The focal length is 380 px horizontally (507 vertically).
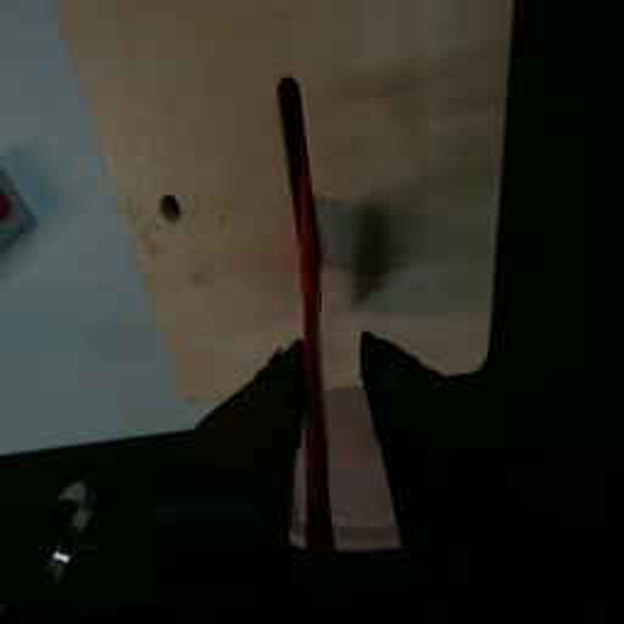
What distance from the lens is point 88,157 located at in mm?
261

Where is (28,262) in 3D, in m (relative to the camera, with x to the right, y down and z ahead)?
(-0.225, -0.030, 0.296)

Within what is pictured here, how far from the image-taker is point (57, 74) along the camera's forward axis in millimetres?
241

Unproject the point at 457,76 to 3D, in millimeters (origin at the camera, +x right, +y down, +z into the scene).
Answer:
(53, -65, 140)

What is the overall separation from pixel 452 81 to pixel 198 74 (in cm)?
9.5

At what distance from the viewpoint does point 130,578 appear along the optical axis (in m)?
0.48

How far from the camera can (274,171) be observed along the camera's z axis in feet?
0.52

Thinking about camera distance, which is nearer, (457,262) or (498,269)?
(457,262)

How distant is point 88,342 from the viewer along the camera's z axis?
32.5 cm

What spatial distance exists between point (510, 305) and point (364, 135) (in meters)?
0.20

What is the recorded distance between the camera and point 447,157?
15.2cm

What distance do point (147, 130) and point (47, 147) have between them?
16.1cm

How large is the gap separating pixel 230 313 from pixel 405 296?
0.08 metres

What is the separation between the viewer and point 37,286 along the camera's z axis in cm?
30.5

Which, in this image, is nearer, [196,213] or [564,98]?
[196,213]

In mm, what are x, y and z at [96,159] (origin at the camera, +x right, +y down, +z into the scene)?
(-151, -79, 261)

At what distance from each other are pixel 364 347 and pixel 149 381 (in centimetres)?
26.4

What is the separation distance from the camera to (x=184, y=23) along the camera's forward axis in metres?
0.14

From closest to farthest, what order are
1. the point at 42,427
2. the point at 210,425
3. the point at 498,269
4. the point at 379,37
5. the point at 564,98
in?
the point at 210,425, the point at 379,37, the point at 564,98, the point at 498,269, the point at 42,427

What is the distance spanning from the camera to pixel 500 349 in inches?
12.24

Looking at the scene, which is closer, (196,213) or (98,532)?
(196,213)

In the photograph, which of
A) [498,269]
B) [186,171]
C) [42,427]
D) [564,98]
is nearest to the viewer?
[186,171]

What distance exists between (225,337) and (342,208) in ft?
0.25
